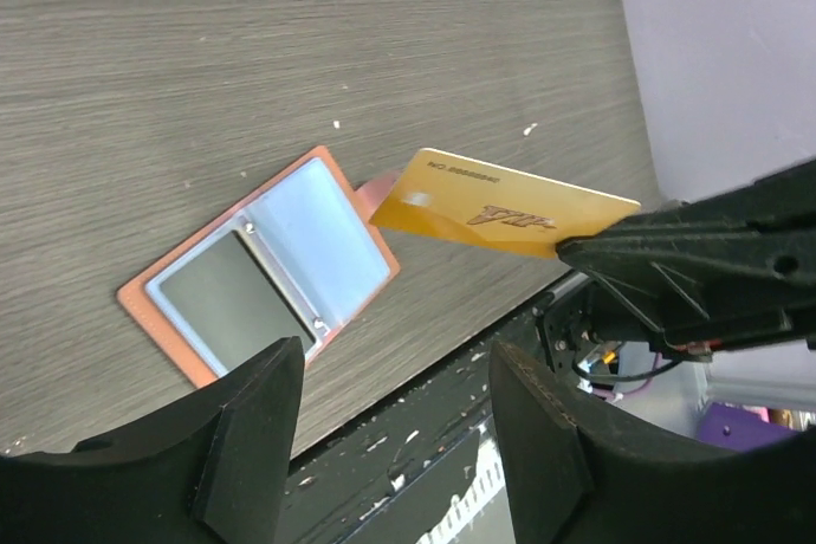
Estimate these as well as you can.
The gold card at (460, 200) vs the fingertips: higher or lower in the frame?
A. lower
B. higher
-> B
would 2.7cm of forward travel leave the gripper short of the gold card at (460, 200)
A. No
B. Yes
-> B
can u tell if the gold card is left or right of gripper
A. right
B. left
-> A
